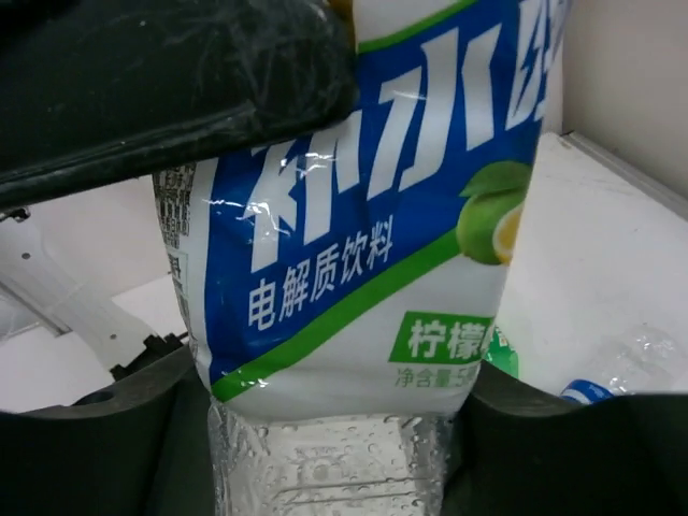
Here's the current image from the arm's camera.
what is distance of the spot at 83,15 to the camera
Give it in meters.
Somewhere near 0.053 m.
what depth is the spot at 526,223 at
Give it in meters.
The depth is 0.664 m.
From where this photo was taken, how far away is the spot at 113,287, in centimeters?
That's 80.4 cm.
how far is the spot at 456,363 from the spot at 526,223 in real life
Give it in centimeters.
My estimate is 64.9 cm.
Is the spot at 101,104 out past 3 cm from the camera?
Yes
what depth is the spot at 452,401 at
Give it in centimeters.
About 7.8 cm.
